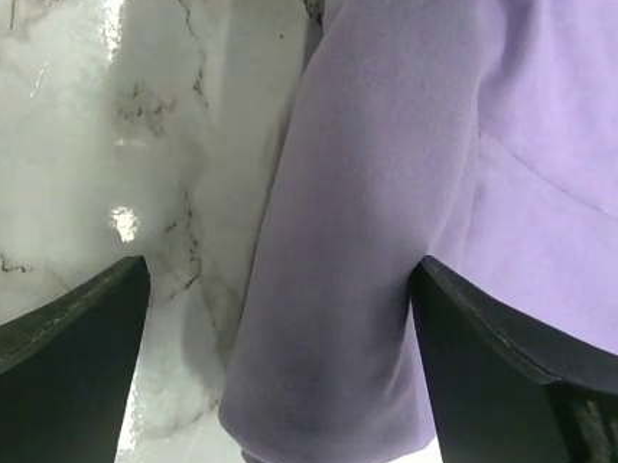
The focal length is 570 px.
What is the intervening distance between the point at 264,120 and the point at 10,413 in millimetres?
118

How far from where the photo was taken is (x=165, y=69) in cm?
16.2

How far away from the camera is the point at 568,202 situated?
0.236 metres

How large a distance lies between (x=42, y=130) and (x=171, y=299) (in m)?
0.061

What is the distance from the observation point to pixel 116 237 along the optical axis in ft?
0.536

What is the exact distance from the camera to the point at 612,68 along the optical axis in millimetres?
234

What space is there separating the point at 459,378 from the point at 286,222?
0.191ft

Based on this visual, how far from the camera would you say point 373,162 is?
131 millimetres

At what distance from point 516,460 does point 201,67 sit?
13.3cm

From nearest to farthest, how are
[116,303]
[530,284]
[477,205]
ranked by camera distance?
1. [116,303]
2. [477,205]
3. [530,284]

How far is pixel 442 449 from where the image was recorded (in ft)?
0.410

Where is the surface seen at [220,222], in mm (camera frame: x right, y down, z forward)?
(-28, -3, 177)

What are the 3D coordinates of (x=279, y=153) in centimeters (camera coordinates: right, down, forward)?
(-1.0, -2.5, 18.3)

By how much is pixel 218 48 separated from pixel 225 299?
3.09 inches

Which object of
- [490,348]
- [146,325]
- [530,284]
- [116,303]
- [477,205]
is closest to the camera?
[490,348]

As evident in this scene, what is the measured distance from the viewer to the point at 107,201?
16.1 centimetres

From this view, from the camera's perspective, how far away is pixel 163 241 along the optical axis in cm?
17.0

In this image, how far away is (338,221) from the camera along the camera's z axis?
5.35 inches

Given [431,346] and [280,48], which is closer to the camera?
[431,346]

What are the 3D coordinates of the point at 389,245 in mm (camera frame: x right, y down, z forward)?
(19, 3, 136)

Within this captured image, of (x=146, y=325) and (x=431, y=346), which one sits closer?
(x=431, y=346)
